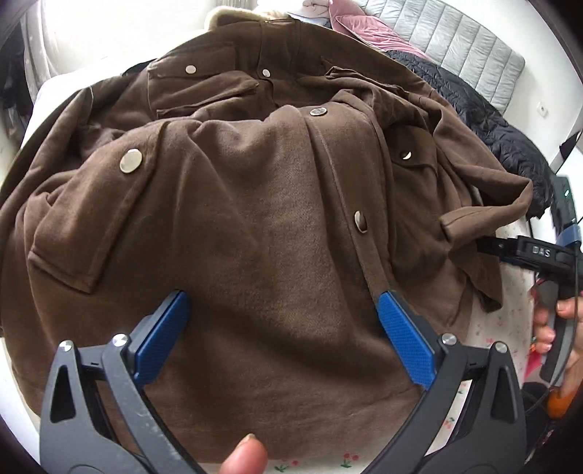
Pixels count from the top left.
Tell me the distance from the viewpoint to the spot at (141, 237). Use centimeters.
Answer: 8.9 centimeters, roughly.
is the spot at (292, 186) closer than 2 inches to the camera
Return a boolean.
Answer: false
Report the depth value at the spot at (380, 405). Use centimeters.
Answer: It's roughly 9.2 centimeters from the lens.
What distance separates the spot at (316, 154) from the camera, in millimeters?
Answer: I'd estimate 126 millimeters.
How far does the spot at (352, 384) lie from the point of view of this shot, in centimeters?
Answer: Close to 9.6 centimeters.
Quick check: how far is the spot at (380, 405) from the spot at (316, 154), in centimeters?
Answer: Just about 15.3 centimeters.
